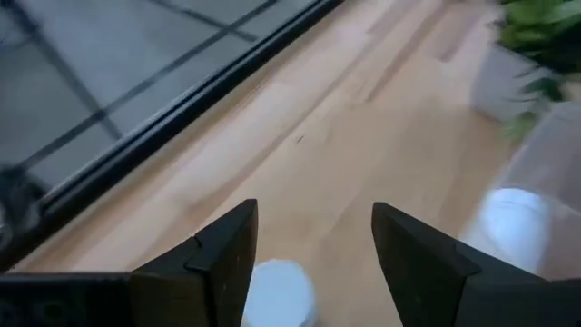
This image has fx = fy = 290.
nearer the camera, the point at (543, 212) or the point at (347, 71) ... The point at (543, 212)
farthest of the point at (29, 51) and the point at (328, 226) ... The point at (29, 51)
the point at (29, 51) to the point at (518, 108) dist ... 2832 mm
